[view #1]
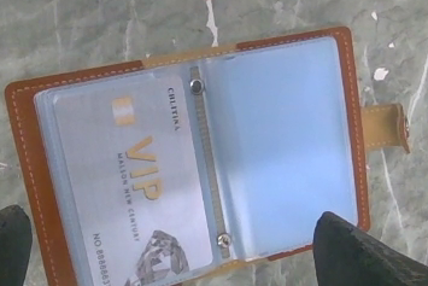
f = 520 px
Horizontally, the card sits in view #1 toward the left.
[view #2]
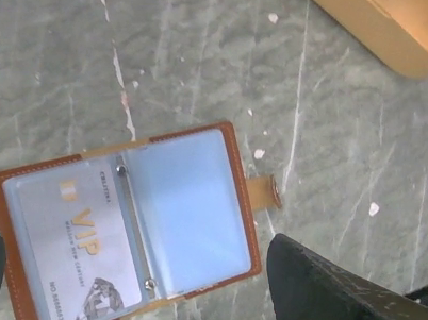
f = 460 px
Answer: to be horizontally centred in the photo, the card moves right.
